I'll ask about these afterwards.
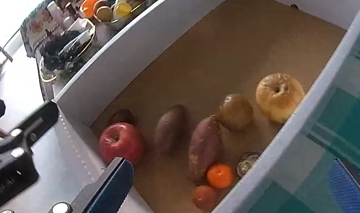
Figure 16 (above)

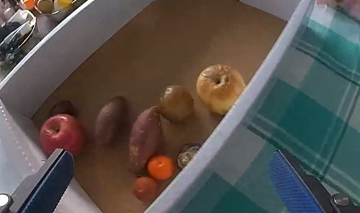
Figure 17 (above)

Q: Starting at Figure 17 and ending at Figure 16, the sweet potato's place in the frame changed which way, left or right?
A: Right
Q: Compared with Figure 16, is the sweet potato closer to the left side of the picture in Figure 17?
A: Yes
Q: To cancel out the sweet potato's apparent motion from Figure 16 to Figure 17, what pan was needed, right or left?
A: Left
